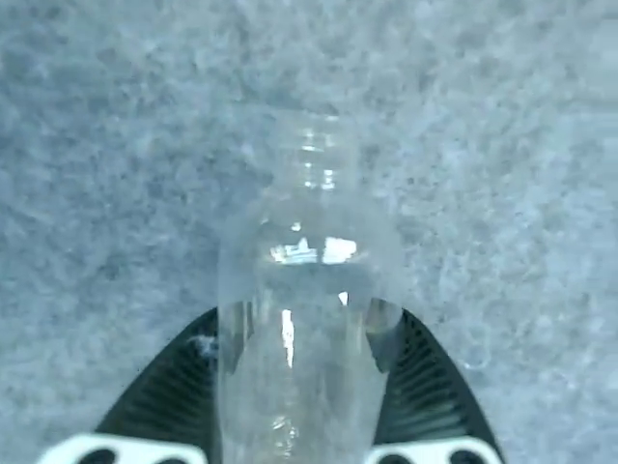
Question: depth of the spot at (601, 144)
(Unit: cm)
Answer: From where the picture was taken, the spot at (601, 144) is about 11.8 cm away.

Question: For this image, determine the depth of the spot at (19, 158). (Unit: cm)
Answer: The picture puts the spot at (19, 158) at a depth of 10.8 cm.

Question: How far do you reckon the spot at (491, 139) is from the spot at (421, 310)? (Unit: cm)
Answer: Between the spot at (491, 139) and the spot at (421, 310), the distance is 5.0 cm.

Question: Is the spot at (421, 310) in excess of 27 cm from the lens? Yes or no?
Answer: no

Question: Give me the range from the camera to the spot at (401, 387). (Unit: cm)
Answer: In camera coordinates, the spot at (401, 387) has a depth of 9.2 cm.

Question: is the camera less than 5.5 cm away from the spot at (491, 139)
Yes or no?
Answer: no

